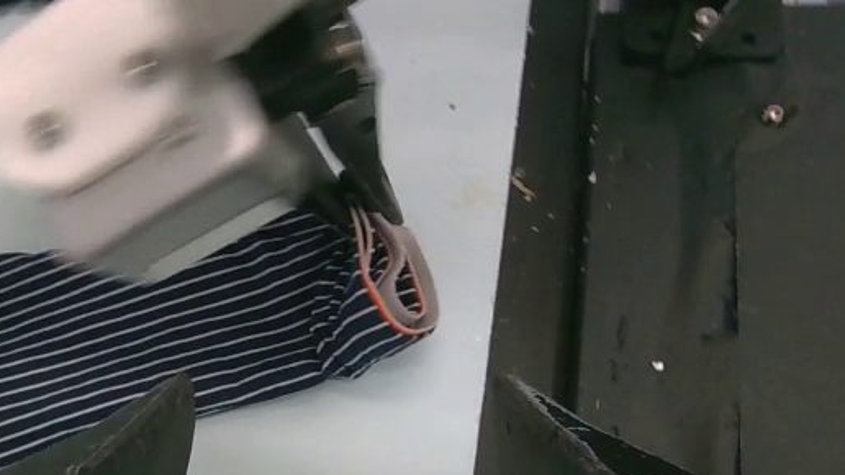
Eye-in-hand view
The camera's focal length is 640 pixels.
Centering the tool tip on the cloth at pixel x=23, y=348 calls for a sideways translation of 5.7 inches to the left.
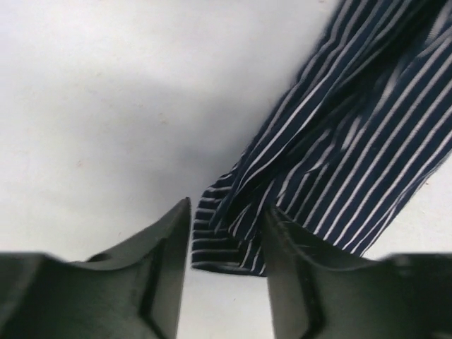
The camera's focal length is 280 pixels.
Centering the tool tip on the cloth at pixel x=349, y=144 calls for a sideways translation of 2.3 inches to the right.
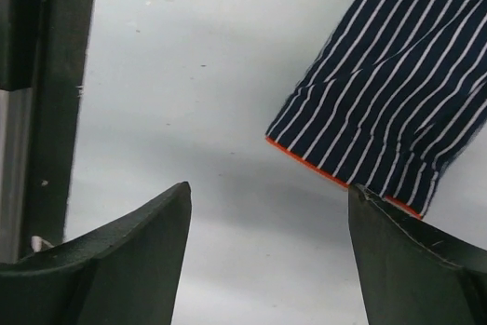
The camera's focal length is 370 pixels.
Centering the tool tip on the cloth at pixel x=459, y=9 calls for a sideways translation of 3.4 inches to the right.
